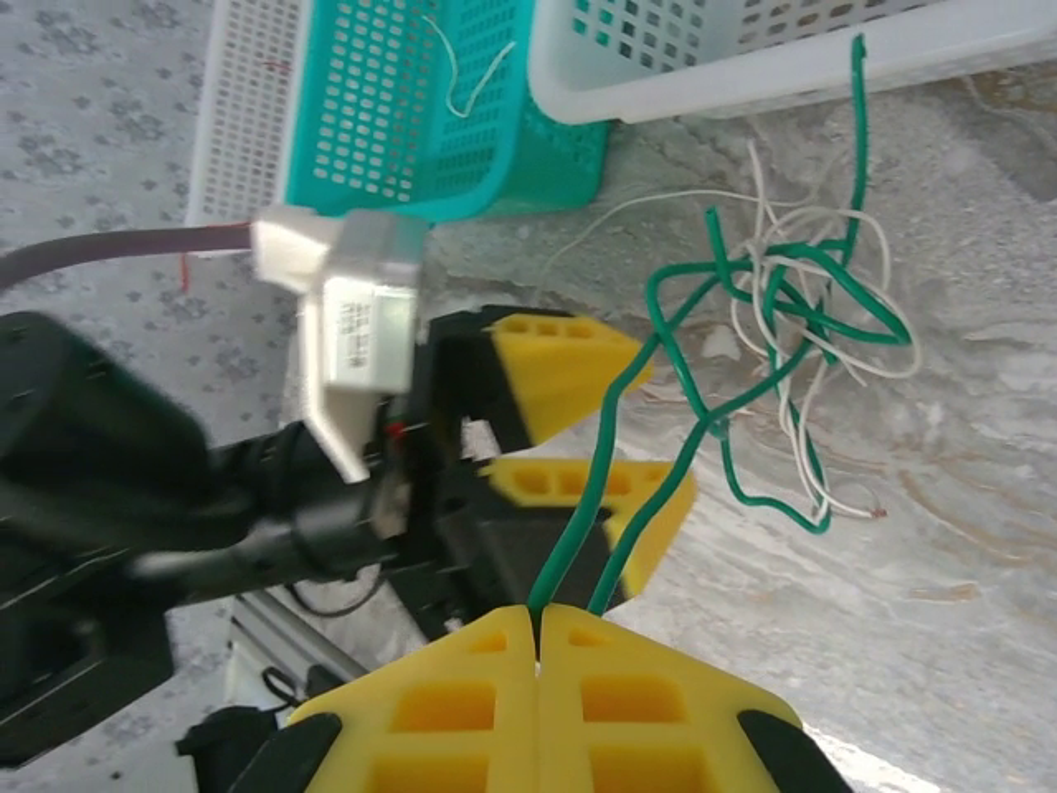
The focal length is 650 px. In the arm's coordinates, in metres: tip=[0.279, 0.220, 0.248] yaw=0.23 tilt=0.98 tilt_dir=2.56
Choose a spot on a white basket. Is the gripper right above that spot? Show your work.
White basket: at (633, 61)
Spot straight below the gripper: (961, 562)
Error right in the image ≈ -0.092 m
Error up in the image ≈ 0.242 m
Image right, in the arm's axes = (cos(yaw), sin(yaw)) = (cos(0.23), sin(0.23)) = (0.974, 0.228)
Image up, in the arm's axes = (-sin(yaw), cos(yaw)) = (-0.228, 0.974)
Move = error right * image right + error up * image up = -0.092 * (0.974, 0.228) + 0.242 * (-0.228, 0.974) = (-0.145, 0.215) m
Goal = tip + move = (0.279, 0.220) + (-0.145, 0.215) = (0.134, 0.435) m
Distance to move = sqrt((-0.145)^2 + 0.215^2) = 0.259 m
Lined up (within 0.02 m)? 0.259 >= 0.02, so no
